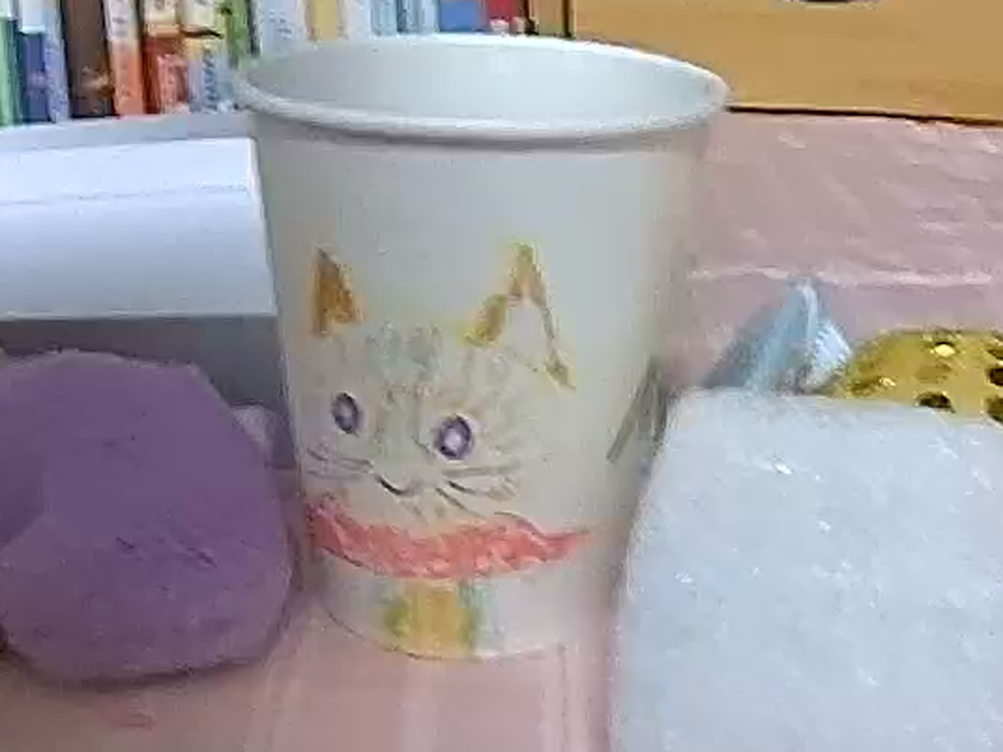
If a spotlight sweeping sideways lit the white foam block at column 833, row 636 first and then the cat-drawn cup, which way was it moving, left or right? Left
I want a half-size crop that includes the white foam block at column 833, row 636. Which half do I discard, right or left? Left
